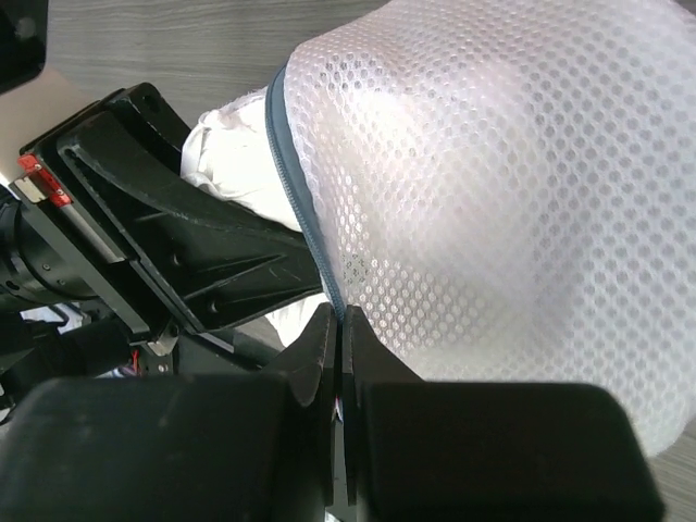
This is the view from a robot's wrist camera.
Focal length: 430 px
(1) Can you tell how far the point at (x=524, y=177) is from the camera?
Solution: About 13.0 centimeters.
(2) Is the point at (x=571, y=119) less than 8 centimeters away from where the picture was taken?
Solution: No.
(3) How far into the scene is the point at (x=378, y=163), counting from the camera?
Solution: About 14.0 centimeters.
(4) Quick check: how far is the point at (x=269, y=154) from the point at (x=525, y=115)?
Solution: About 8.8 centimeters.
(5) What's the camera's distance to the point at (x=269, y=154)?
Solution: About 15.7 centimeters.
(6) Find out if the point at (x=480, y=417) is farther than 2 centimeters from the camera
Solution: Yes.
